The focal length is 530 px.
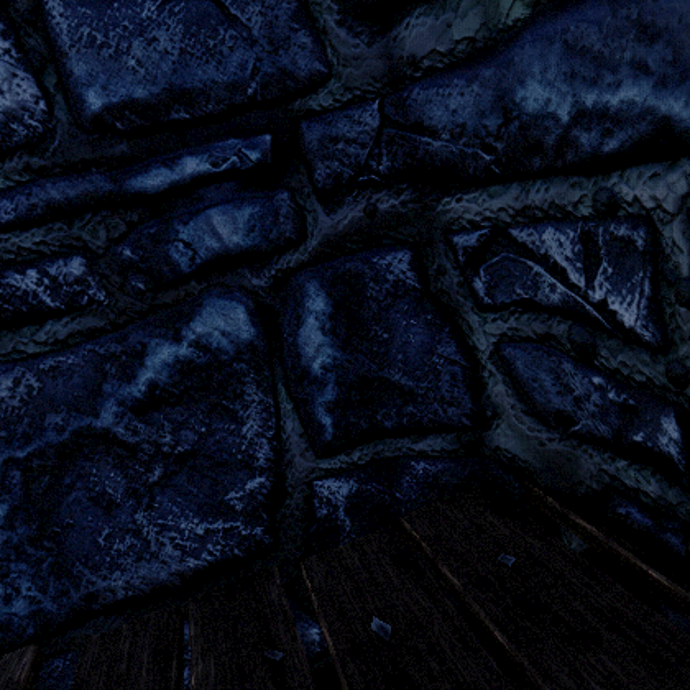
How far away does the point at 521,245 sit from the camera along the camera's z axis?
1.30m

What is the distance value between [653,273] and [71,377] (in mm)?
1385

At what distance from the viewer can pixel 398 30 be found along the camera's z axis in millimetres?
1341

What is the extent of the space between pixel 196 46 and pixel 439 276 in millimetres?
933

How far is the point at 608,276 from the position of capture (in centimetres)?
108

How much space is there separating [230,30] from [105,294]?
2.65 feet

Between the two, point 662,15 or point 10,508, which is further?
point 10,508

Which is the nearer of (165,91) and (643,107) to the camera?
(643,107)

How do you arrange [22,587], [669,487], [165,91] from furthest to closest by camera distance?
[22,587] → [165,91] → [669,487]

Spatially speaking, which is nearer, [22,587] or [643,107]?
[643,107]

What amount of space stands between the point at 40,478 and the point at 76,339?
392 mm

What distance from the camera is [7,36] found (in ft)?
4.02

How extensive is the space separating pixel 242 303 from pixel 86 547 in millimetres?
807

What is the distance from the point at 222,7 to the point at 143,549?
5.05 feet

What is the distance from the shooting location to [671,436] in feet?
3.53

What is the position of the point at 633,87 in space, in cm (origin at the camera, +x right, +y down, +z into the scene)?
(49, -44, 88)

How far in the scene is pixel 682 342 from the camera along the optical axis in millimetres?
974

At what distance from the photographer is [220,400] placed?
1525mm

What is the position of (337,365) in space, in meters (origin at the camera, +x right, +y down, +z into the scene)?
(-0.03, 0.06, 1.61)

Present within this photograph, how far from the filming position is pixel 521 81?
1.12 meters

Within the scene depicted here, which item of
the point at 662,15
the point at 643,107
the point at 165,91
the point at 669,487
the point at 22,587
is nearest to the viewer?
the point at 662,15

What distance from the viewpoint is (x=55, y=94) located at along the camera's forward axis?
1276 mm

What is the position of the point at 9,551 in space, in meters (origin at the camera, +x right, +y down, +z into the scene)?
(-0.91, 0.55, 1.43)
